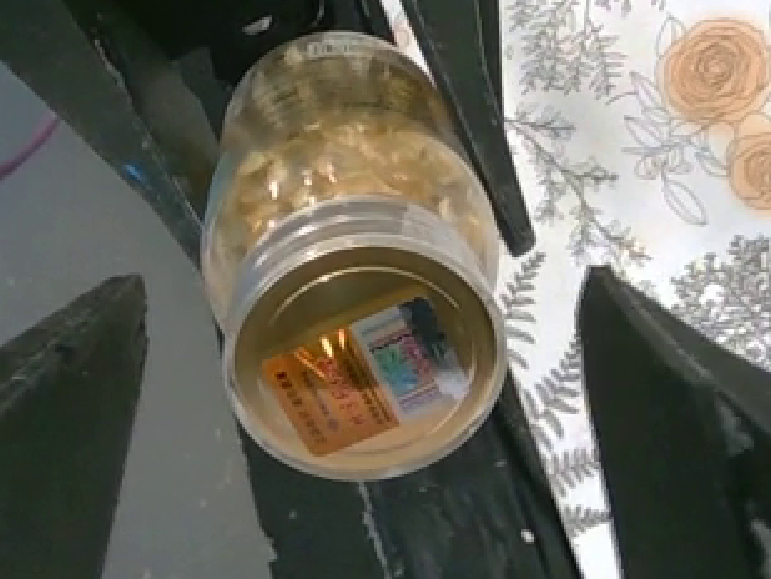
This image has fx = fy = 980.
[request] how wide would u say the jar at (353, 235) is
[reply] For the jar at (353, 235), the width is 0.049 metres.
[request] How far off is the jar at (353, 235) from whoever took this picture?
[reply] The jar at (353, 235) appears at a camera distance of 0.140 metres.
